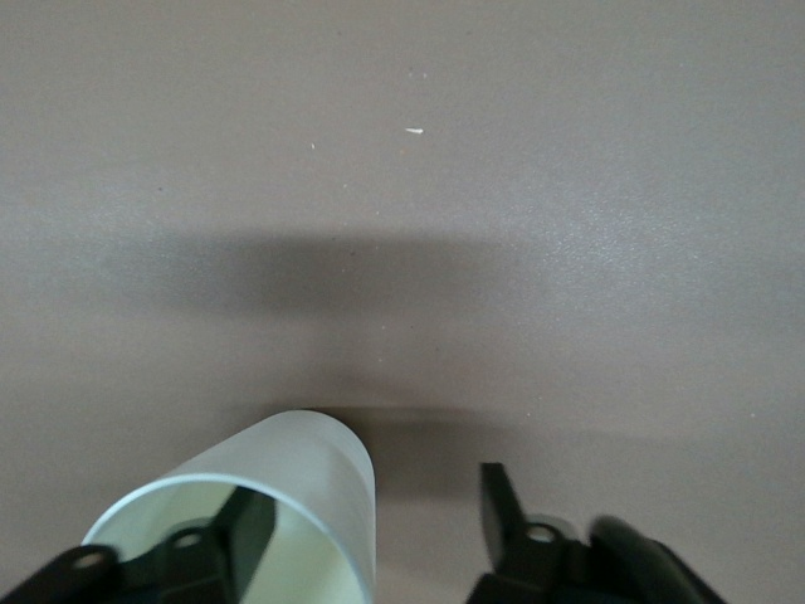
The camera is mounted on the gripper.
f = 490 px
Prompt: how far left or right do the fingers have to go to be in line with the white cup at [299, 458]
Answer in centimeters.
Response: Left by 1.9 cm.

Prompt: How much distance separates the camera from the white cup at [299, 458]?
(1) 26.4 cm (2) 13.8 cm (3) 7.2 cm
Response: 2

